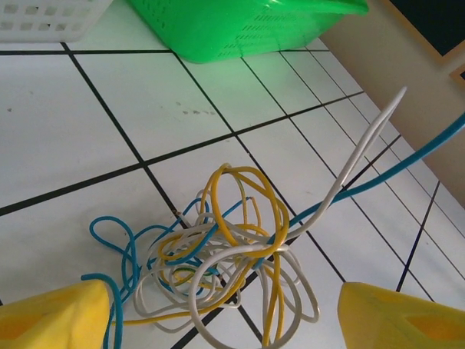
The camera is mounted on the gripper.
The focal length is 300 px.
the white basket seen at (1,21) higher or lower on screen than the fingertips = higher
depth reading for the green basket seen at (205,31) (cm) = 25.0
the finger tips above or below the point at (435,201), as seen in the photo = below
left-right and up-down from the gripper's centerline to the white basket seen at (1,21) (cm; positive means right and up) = -12.2, +8.0
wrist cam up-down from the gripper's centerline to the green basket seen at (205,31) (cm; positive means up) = +7.6
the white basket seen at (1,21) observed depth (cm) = 16.6
